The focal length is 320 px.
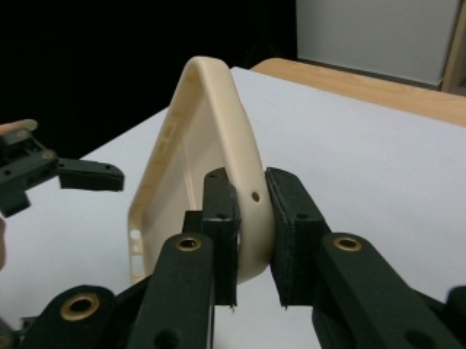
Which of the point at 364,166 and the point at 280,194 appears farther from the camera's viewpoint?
the point at 364,166

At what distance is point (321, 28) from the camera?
5.293 ft

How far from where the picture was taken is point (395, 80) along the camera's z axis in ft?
4.94

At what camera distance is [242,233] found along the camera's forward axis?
8.8cm

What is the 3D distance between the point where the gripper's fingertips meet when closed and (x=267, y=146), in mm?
312

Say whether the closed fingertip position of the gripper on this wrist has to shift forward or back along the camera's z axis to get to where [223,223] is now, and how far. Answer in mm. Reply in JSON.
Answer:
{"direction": "back", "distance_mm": 37}

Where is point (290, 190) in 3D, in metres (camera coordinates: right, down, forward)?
(0.016, 0.004, 0.092)

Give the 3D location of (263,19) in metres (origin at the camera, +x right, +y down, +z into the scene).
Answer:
(0.136, -0.711, 1.449)

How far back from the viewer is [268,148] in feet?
1.36

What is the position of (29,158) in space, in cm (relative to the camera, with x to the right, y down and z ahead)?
(-12.5, -1.0, 18.9)

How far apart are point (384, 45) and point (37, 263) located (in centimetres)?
157.4

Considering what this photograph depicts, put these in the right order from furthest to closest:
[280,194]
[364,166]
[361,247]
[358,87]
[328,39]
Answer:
[328,39] → [358,87] → [364,166] → [280,194] → [361,247]

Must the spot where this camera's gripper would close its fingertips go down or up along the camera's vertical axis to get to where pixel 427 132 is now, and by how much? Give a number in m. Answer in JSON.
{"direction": "up", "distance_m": 0.055}

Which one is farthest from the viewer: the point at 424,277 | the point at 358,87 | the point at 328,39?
the point at 328,39

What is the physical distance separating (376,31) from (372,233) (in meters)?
1.42

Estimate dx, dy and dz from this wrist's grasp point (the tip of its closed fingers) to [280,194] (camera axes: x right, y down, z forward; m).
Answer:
(0.009, -0.001, -0.023)

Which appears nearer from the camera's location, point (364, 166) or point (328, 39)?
point (364, 166)

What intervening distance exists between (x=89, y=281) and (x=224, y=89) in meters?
0.28

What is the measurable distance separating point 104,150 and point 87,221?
14.9 centimetres

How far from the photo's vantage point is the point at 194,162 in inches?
6.84

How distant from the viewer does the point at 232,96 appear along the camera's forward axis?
0.394ft

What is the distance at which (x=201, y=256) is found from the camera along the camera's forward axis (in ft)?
0.22

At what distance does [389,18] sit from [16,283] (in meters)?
1.57

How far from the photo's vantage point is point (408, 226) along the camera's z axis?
29.1 cm

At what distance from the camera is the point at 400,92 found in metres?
0.48

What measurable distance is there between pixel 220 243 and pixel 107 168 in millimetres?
152

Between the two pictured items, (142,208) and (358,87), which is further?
(358,87)
